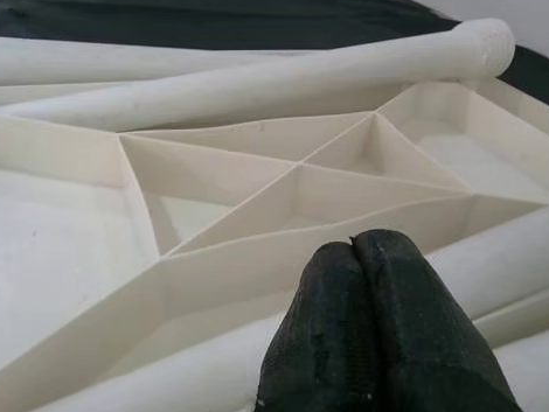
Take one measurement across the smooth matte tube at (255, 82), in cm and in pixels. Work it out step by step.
Physical span ≈ 34.7 cm
Edges: (32, 117), (514, 43)
Apparent span = √((514 - 32)² + (117 - 43)²) = 488 px
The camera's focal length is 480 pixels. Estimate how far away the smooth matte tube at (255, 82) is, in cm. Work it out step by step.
Depth = focal length · physical span / apparent span = 480 · 34.7 / 488 = 34.1 cm
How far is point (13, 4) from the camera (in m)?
0.534
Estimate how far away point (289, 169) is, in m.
0.244
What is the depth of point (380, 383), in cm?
6.2
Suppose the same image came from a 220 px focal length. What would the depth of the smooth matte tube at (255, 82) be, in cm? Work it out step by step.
Depth = focal length · physical span / apparent span = 220 · 34.7 / 488 = 15.6 cm
